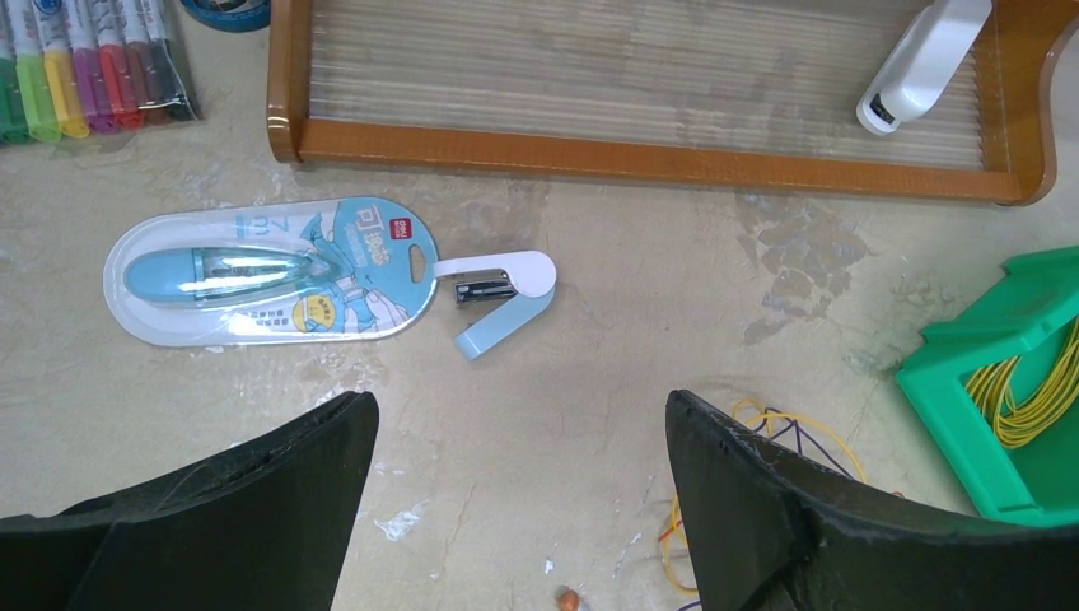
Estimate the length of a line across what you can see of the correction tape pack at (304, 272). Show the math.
Physical size ≈ 23.3 cm
Endpoints: (106, 264), (554, 283)
Size in pixels = sqrt((554 - 106)^2 + (283 - 264)^2) = 448 px
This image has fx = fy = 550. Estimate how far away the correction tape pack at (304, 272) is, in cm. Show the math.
Distance = focal length * physical size / size in pixels = 550 * 23.3 / 448 = 28.6 cm
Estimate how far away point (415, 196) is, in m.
0.317
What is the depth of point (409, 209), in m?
0.315
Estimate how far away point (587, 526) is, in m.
0.319
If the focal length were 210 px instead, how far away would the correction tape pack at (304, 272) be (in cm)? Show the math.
Distance = focal length * physical size / size in pixels = 210 * 23.3 / 448 = 10.9 cm
